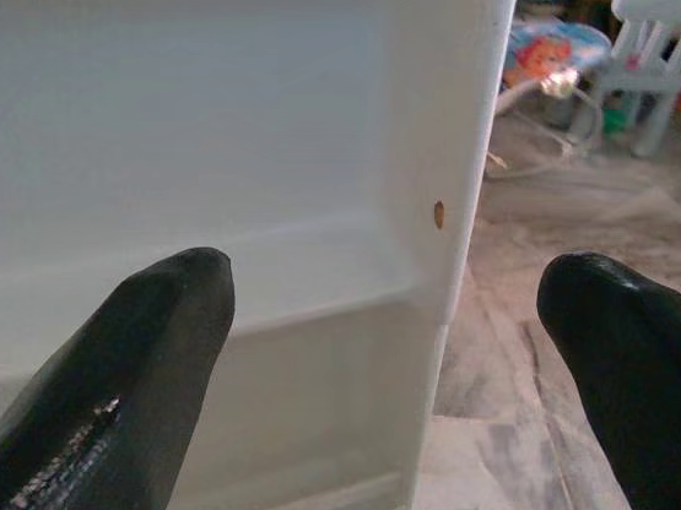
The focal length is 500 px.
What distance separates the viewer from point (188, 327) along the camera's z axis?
0.08 m

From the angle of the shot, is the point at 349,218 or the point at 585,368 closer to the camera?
the point at 585,368

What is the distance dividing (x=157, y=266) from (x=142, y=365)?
0.02 m

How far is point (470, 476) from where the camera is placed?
2.738 feet

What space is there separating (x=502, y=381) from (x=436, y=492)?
0.26 metres

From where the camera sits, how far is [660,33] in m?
1.39

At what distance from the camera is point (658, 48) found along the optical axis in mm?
1429

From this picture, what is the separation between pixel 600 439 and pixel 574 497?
0.88 metres

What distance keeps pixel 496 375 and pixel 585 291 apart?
953mm

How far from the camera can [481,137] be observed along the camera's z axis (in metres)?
0.22

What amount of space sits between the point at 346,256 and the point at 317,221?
0.099ft

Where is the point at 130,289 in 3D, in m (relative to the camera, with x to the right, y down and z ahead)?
(-0.031, 0.005, 0.076)

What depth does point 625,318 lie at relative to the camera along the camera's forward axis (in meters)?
0.07

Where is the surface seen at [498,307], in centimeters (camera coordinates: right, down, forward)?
(35.5, 11.7, 111.0)

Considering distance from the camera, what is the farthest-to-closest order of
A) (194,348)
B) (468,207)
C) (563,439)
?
(563,439), (468,207), (194,348)

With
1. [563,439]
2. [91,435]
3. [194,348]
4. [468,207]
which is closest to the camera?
[91,435]

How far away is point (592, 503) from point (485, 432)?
0.19 m

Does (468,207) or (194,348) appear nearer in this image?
(194,348)

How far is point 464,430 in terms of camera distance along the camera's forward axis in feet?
2.92

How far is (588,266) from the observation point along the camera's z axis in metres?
0.09

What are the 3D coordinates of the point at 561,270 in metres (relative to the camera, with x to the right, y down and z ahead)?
(0.042, 0.003, 0.094)

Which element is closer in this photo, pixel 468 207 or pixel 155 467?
pixel 155 467

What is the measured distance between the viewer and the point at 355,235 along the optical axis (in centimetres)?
32.6
